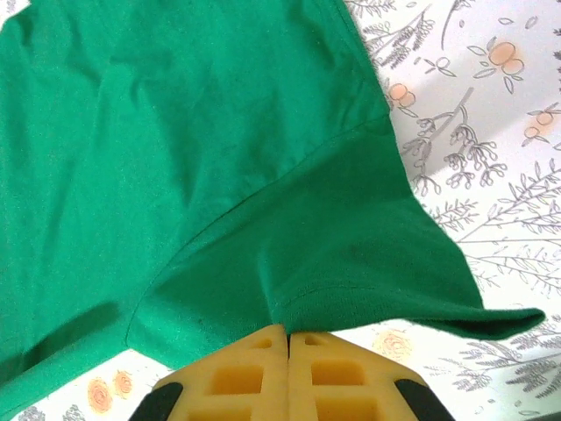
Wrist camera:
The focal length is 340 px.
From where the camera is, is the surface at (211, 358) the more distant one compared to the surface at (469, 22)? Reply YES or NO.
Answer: NO
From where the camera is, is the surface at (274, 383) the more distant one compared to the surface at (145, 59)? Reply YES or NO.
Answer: NO
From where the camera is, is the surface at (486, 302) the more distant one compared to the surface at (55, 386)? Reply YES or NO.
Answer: NO
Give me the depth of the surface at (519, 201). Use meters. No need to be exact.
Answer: 0.19 metres
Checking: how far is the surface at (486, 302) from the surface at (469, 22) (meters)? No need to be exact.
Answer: 0.16 metres
